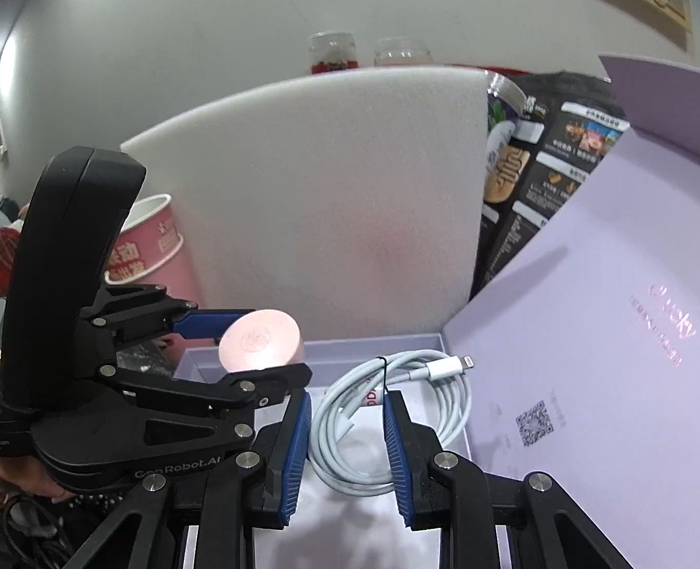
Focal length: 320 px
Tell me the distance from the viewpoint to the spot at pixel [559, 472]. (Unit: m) 0.098
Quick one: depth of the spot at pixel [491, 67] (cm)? 28.4
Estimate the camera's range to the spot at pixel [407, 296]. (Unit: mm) 231
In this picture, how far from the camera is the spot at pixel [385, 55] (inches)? 10.0
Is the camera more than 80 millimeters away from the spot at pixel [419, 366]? Yes
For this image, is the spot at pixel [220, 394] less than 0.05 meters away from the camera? No
